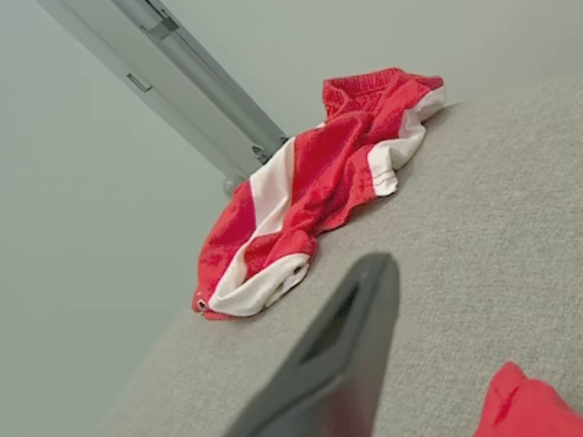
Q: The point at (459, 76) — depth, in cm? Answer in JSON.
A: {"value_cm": 88.5}
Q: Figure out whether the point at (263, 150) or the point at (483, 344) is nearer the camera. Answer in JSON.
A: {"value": "point at (483, 344)"}
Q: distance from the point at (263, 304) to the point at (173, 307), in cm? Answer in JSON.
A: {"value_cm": 72.7}
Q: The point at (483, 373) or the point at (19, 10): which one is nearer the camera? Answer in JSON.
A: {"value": "point at (483, 373)"}
